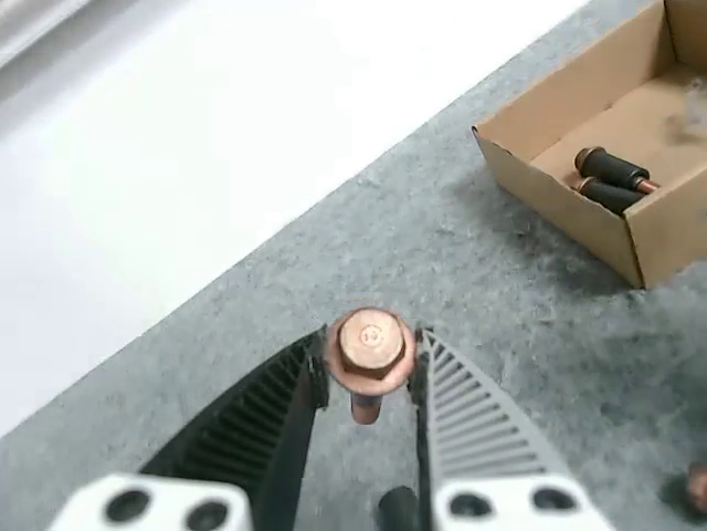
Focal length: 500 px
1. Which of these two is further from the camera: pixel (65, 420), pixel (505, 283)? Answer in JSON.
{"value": "pixel (65, 420)"}
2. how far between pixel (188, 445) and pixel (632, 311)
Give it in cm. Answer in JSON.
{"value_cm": 22}
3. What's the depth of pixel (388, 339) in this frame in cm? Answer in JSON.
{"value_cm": 12}
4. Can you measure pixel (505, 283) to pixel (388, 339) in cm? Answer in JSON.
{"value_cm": 20}
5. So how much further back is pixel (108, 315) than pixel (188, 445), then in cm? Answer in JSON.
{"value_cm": 38}
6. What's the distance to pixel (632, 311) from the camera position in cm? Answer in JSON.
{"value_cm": 24}
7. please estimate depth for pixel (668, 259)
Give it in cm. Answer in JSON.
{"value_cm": 24}
